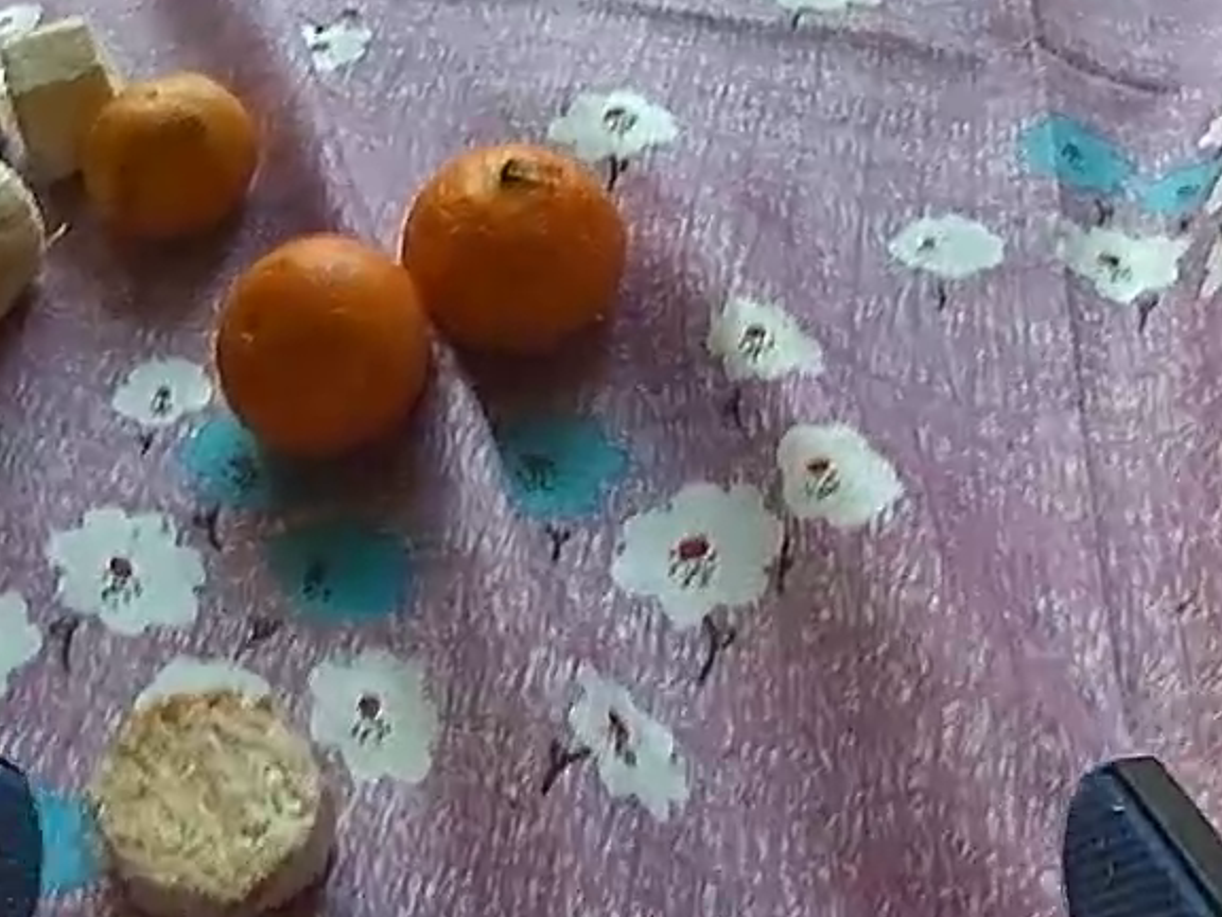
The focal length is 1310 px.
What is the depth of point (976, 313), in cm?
21.8
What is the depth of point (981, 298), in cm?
22.1
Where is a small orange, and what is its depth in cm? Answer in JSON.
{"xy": [327, 321], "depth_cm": 18.8}
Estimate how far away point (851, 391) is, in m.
0.20
